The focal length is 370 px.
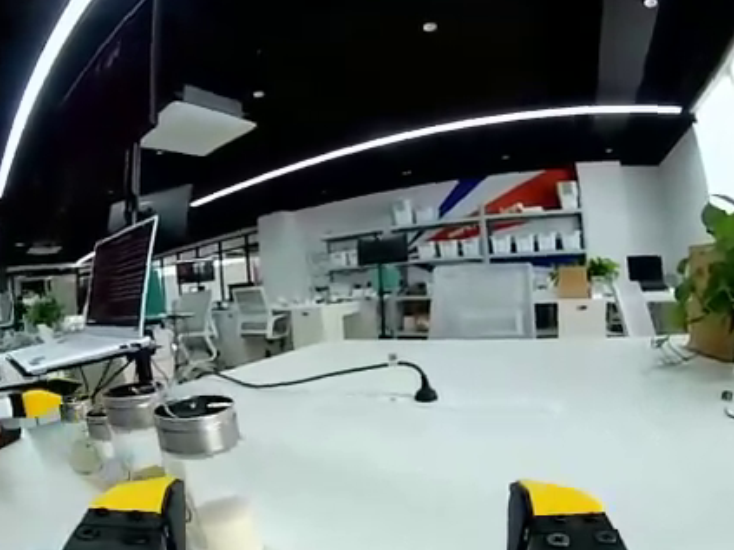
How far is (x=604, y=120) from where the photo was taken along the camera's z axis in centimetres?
352.3

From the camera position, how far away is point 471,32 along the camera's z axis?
2.31 meters

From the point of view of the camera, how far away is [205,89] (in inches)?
105.90

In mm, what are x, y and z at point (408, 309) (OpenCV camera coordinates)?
(613, 504, 5343)

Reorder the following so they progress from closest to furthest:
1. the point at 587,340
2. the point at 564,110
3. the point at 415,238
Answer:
the point at 587,340 → the point at 564,110 → the point at 415,238

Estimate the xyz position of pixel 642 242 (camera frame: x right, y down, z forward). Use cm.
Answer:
(368.6, -56.8, 387.0)

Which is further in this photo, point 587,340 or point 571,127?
point 571,127

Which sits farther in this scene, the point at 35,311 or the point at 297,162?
the point at 297,162

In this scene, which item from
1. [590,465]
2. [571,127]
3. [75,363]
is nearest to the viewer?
[590,465]

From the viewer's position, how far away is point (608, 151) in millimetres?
4119

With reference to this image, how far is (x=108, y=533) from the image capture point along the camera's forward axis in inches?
2.21

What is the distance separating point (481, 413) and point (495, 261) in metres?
4.66

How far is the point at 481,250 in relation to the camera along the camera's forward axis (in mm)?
4911

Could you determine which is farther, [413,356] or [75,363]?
[413,356]

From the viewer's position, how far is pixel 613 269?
258.4 cm

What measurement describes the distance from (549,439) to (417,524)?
0.689 ft

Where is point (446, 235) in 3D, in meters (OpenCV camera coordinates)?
(1.160, -0.595, 5.241)

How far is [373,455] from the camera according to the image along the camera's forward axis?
1.212 ft

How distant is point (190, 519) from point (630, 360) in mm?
837

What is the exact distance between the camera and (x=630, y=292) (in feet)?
4.71

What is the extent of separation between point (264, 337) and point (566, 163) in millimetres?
4598

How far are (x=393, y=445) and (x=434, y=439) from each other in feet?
0.17

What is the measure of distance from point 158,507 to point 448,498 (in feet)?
0.87
